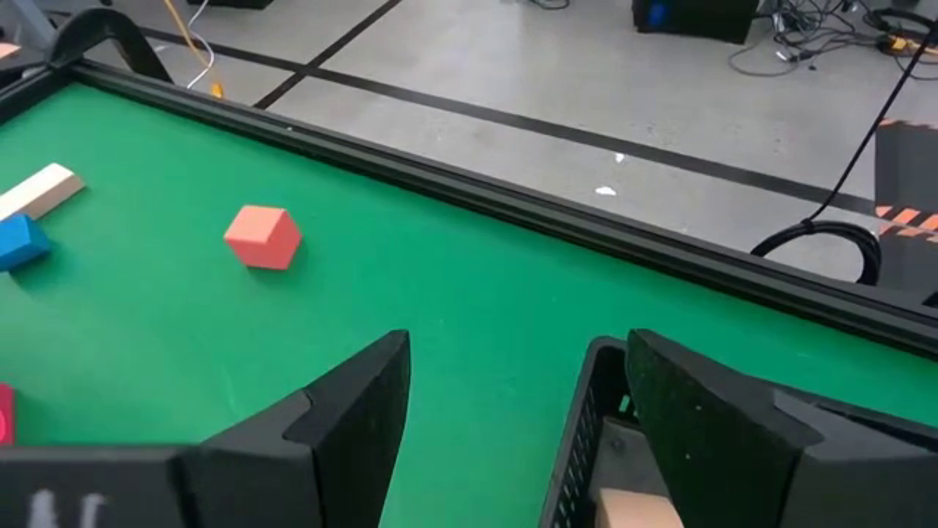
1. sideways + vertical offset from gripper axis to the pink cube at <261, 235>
14.0 centimetres to the left, 2.8 centimetres down
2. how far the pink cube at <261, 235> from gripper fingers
about 23.1 centimetres
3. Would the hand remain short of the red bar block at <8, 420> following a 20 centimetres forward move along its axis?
no
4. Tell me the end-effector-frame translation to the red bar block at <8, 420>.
26.6 centimetres to the left, 11.4 centimetres down, 11.7 centimetres forward
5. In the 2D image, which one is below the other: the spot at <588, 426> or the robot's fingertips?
the spot at <588, 426>
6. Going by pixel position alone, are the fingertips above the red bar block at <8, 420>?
yes
